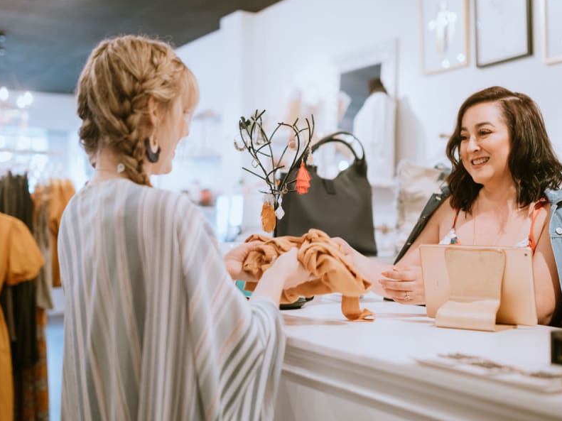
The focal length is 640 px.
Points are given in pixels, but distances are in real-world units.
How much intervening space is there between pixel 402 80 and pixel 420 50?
0.28 meters

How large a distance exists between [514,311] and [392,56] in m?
3.61

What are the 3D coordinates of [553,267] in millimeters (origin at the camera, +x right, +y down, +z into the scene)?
(829, 173, 1943)

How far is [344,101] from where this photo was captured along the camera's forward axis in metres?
5.27

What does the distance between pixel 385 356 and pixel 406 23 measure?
157 inches

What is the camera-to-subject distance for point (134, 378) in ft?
4.00

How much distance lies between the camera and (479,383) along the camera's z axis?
1.04m

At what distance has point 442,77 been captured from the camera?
4481mm

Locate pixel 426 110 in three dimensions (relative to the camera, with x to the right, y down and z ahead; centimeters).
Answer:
(105, -72, 461)

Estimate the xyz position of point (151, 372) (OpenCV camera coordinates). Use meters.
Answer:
(-0.24, 0.30, 1.18)

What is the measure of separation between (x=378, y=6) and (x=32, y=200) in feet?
9.70

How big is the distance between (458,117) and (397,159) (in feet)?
8.72

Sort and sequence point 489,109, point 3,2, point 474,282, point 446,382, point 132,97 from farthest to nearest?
point 3,2, point 489,109, point 474,282, point 132,97, point 446,382

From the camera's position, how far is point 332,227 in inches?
106

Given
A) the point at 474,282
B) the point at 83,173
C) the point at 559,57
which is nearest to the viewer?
the point at 474,282

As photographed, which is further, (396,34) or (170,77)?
(396,34)

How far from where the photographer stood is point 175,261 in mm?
1182

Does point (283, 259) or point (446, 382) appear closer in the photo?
point (446, 382)

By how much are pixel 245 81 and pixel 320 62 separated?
1062mm

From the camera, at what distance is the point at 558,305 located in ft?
6.33

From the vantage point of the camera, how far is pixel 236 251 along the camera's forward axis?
167 centimetres

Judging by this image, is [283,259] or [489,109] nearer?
[283,259]

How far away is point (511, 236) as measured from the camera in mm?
2047
